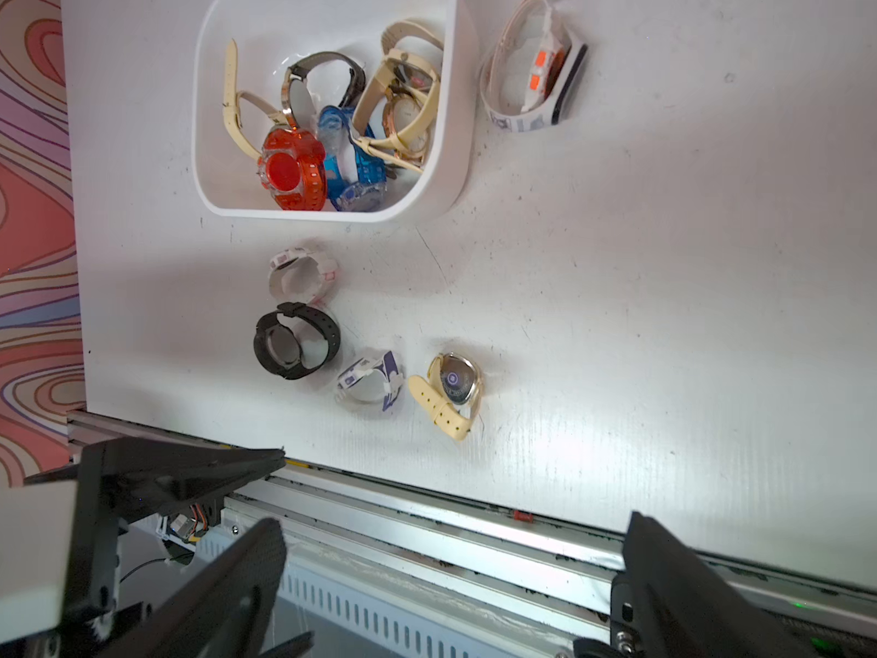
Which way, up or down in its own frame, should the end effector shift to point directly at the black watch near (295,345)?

For pointing at the black watch near (295,345), the required vertical shift in the gripper frame is down.

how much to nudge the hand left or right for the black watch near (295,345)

About 16.3 centimeters left.

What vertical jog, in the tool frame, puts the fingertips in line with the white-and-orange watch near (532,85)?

It's 11.2 centimeters up in the gripper's frame.

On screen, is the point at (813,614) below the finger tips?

Yes.

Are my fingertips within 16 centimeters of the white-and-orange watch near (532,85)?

No

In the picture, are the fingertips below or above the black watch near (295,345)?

The fingertips appear below the black watch near (295,345) in the picture.

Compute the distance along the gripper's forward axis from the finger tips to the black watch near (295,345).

24.4 centimeters.

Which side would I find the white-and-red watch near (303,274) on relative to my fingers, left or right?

Easy: left.

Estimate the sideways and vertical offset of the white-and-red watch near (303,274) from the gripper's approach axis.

It's 15.5 centimeters left and 2.7 centimeters down in the gripper's frame.

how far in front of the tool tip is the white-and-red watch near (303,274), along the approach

Around 27.3 centimeters to go.

